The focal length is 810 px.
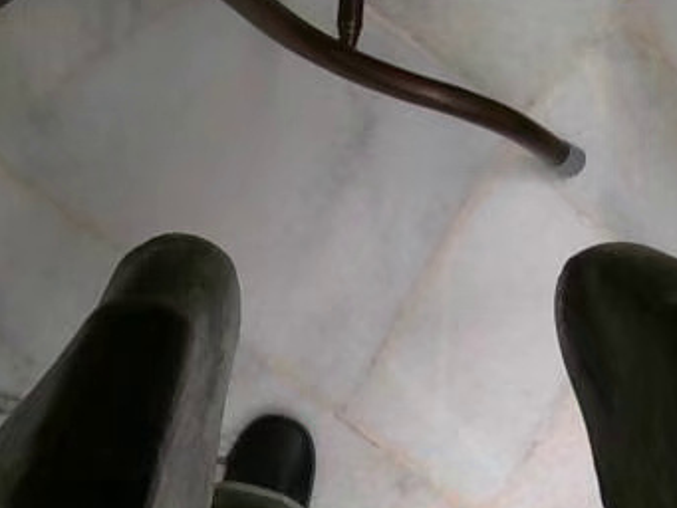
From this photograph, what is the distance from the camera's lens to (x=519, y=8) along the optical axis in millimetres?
694

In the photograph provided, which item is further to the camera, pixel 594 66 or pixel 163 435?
pixel 594 66

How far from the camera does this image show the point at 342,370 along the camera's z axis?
2.144 feet

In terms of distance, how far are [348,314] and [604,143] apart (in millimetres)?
261

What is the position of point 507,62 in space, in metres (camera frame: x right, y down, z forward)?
(0.143, -0.162, 0.687)

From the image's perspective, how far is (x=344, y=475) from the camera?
2.121 feet

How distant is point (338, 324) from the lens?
65.7cm

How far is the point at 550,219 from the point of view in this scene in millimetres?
671

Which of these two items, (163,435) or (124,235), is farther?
(124,235)

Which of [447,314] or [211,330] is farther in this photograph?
[447,314]

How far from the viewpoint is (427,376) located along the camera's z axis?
0.654 m

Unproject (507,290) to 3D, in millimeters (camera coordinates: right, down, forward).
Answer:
(139, 31, 662)

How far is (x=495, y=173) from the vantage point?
2.212 feet

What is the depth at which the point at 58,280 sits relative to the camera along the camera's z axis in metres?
0.656

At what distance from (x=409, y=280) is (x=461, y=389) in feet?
0.324

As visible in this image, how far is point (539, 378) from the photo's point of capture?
65.6 cm

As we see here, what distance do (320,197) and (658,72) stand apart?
30.9 cm

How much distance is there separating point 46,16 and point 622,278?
684 millimetres

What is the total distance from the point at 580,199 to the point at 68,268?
0.430 metres

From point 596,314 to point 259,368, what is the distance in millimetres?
577

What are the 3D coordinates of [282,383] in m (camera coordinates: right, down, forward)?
(-0.046, 0.107, 0.653)
